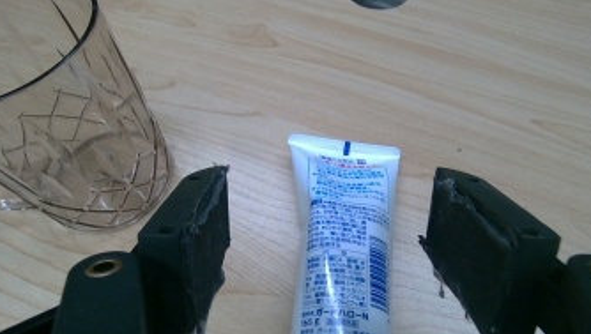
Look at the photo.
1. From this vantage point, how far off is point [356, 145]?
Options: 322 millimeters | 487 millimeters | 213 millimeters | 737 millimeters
213 millimeters
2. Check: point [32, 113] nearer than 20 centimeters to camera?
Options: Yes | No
Yes
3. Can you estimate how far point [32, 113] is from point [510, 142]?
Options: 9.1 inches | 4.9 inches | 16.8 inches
9.1 inches
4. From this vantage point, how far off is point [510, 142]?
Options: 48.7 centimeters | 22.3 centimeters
22.3 centimeters
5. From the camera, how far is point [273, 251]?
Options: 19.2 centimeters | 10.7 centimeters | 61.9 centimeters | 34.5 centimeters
19.2 centimeters
